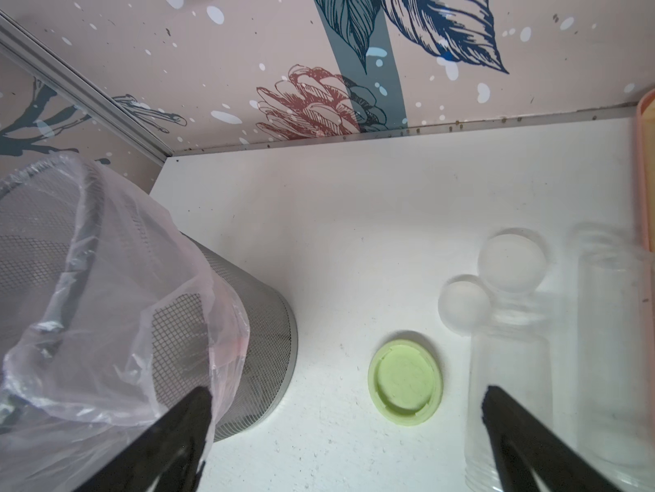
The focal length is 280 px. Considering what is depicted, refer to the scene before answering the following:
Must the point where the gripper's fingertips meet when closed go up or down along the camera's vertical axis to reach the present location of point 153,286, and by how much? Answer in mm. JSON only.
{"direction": "up", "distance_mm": 27}

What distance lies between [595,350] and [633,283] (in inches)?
2.83

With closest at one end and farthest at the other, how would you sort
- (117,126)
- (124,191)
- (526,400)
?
(124,191) → (526,400) → (117,126)

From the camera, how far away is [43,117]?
0.57 metres

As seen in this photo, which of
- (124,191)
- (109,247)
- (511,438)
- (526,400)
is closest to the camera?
(511,438)

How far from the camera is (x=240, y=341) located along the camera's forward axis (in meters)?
0.25

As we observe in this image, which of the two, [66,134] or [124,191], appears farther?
[66,134]

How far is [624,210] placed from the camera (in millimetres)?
276

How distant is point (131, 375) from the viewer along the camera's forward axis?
146 mm

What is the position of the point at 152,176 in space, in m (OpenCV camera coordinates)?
(-0.458, -0.172, 0.755)

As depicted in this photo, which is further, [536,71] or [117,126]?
[117,126]

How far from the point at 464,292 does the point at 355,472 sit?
219mm

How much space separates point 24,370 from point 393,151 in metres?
0.43

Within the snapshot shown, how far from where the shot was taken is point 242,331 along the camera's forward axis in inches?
9.79

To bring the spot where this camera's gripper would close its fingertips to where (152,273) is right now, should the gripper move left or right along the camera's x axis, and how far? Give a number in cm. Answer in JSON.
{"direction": "left", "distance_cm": 11.4}

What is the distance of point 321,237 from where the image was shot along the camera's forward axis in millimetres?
429

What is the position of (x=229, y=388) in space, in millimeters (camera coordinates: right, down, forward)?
(-81, 111, 239)

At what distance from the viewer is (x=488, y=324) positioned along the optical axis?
0.29m

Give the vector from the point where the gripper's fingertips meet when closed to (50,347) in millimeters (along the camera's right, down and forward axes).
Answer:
(-134, -6, 41)

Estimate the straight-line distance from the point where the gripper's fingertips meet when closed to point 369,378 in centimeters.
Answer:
23.8

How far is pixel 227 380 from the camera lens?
235mm

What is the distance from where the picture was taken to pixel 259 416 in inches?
13.37

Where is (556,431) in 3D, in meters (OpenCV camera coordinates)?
(0.209, 0.157, 0.240)

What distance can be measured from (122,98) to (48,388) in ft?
2.25

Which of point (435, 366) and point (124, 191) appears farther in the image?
point (435, 366)

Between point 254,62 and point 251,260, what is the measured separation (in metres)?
0.30

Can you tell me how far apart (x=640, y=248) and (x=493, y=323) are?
15.5 centimetres
